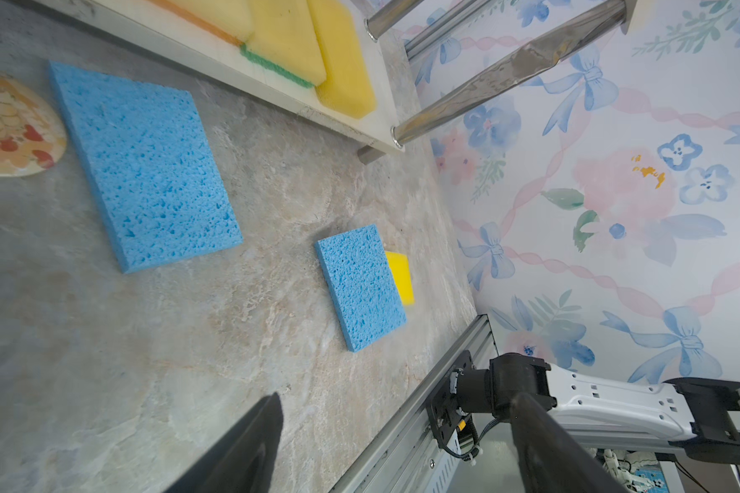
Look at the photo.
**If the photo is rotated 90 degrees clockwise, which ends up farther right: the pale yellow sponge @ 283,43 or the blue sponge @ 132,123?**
the pale yellow sponge

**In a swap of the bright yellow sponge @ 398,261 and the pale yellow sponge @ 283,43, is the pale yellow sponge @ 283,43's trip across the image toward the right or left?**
right

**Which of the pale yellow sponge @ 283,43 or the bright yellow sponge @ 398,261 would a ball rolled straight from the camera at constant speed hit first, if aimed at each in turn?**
the pale yellow sponge

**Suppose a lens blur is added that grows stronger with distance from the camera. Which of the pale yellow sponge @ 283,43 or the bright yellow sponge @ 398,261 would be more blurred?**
the bright yellow sponge

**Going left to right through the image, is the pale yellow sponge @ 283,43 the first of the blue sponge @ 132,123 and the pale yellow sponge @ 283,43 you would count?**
no

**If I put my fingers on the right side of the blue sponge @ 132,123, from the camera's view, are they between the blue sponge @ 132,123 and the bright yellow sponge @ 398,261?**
yes

